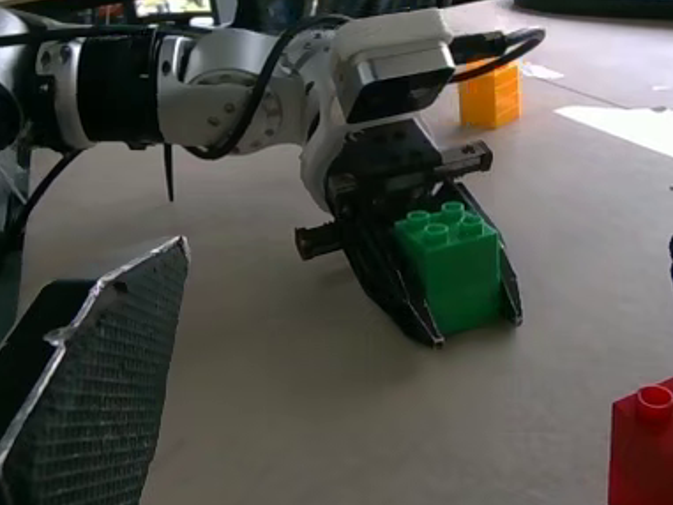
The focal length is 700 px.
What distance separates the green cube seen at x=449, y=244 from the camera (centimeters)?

27.7 centimeters.

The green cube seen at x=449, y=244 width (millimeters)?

33 millimeters, roughly.

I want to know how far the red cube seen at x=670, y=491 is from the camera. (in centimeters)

The red cube seen at x=670, y=491 sits about 16.8 centimeters away.

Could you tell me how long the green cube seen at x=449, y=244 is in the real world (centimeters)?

I'd guess 5.1 centimeters.

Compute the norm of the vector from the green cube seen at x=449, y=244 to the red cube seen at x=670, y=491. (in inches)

Around 5.0 inches, point to point.

